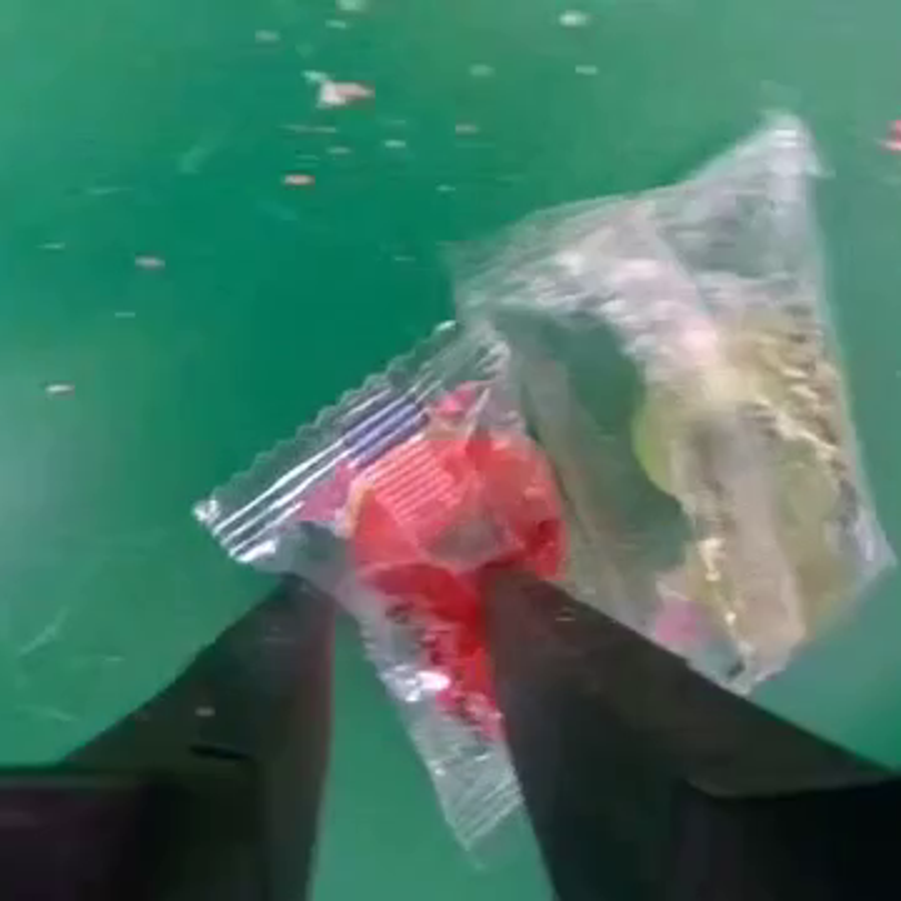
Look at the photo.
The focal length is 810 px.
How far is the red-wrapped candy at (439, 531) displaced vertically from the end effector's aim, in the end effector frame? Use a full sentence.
In the end effector frame, the vertical misalignment between the approach axis and the red-wrapped candy at (439, 531) is 1.5 centimetres up.
